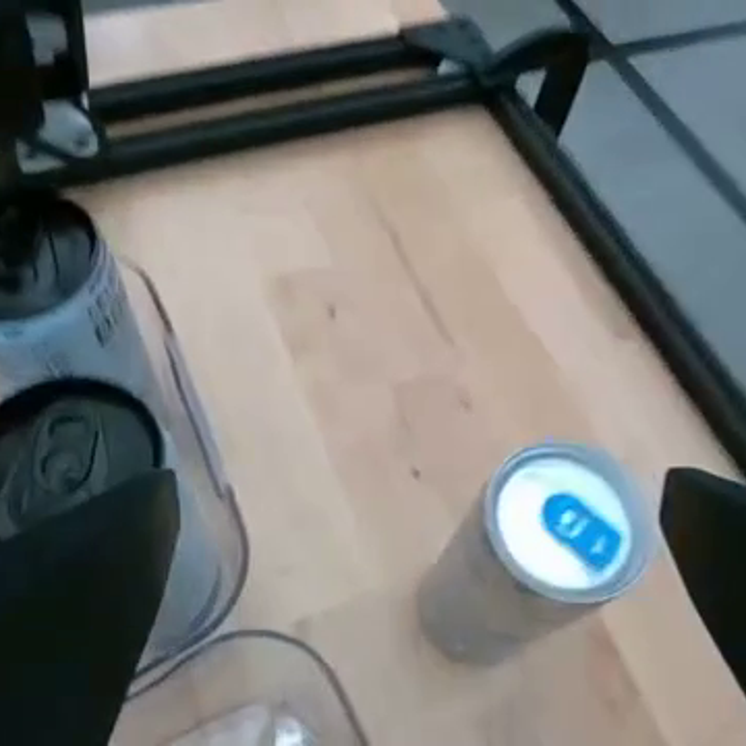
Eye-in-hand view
Horizontal and vertical move so the jaws point at the blue-topped soda can near <564, 527>? Reply in plain English.
5.0 centimetres to the right and 5.7 centimetres down in the gripper's frame.
The blue-topped soda can near <564, 527> — how far ahead of the fingertips along the approach axis? Tell me briefly.
7.6 centimetres ahead.
